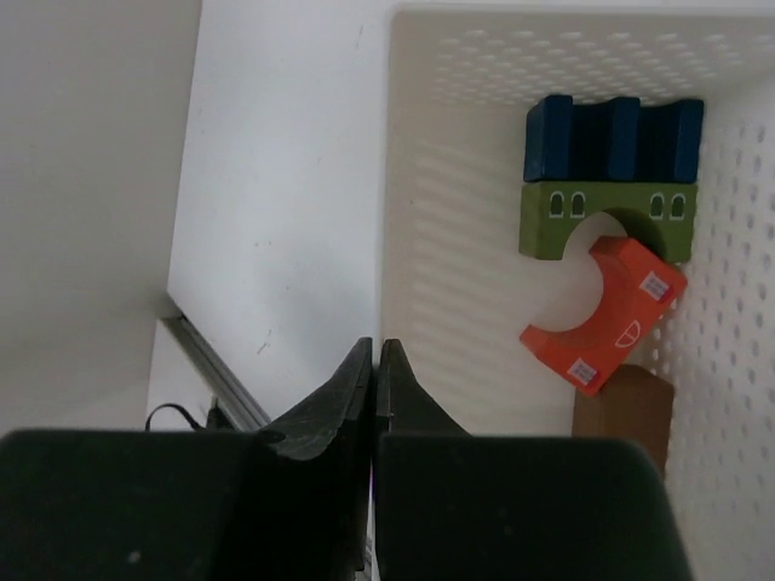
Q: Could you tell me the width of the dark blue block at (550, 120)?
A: 0.018 m
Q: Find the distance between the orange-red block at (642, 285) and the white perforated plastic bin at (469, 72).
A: 0.110 m
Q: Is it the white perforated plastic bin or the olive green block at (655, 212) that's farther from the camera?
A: the olive green block
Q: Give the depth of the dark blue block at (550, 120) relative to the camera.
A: 0.185 m
